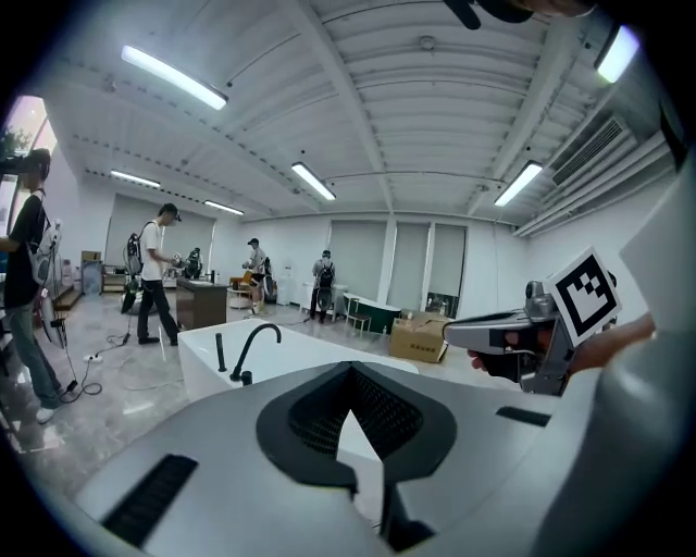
greater camera distance (the tub located at (295, 349), the surface at (425, 317)): the surface at (425, 317)
the surface at (382, 301) observed depth: 397 cm
deeper of the surface at (342, 203) and the surface at (368, 302): the surface at (342, 203)
